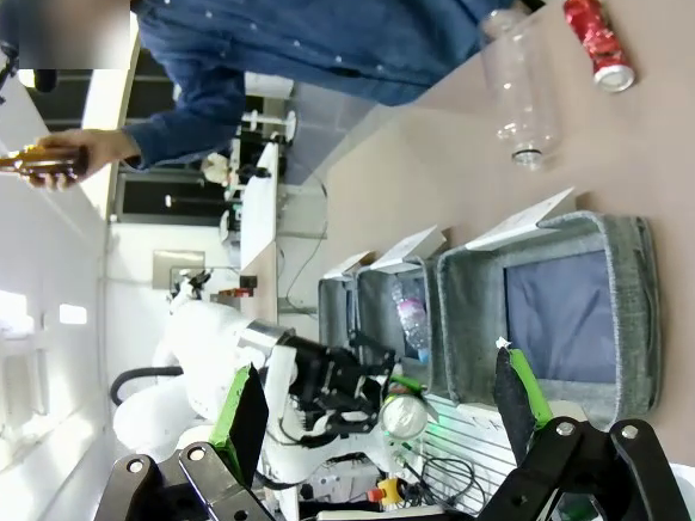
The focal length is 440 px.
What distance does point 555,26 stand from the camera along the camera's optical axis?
1.488 ft

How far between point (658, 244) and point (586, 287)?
0.101 metres

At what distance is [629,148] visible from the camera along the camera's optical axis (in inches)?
14.99

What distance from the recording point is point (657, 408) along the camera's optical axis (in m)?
0.339

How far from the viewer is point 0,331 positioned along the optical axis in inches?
88.44

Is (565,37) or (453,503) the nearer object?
(565,37)

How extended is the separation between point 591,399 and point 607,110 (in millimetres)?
320

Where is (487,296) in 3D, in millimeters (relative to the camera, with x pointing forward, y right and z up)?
(572, 191, -49)

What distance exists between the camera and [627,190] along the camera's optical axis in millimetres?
389

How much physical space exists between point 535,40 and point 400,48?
23.7cm

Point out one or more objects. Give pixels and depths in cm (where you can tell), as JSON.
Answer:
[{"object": "red can", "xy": [598, 40]}, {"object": "basket", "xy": [641, 313], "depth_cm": 33.6}]

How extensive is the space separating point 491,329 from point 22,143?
12.709 feet

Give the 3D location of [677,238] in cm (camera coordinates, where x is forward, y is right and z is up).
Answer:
(33.3, 31.7, 2.4)

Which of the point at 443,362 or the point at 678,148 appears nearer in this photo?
the point at 678,148

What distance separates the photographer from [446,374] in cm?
54.9

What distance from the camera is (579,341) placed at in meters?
0.441

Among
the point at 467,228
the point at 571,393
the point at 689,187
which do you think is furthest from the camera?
the point at 467,228

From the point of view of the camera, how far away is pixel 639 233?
35.5cm
